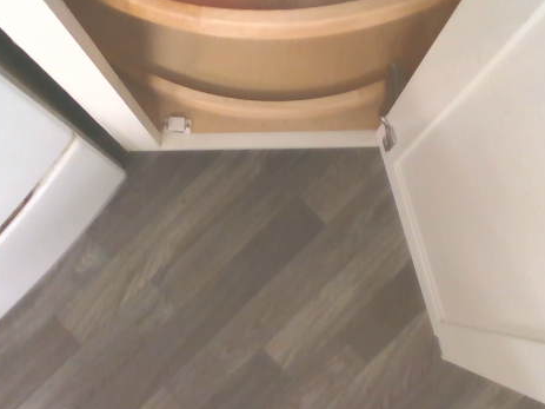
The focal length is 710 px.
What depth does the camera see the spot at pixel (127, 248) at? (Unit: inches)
Relative to the camera, the spot at pixel (127, 248) sits at a depth of 43.4in.
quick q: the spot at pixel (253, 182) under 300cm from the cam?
Yep.
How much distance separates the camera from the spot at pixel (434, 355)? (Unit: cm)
From the viewpoint of this photo, the spot at pixel (434, 355) is 108.0cm away.
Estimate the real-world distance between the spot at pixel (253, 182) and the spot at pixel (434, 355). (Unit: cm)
The distance from the spot at pixel (253, 182) to the spot at pixel (434, 355) is 38.0cm.
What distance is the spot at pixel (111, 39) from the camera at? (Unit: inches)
The spot at pixel (111, 39) appears at a camera distance of 38.4in.
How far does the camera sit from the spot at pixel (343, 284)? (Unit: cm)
The spot at pixel (343, 284) is at a depth of 109.2cm.
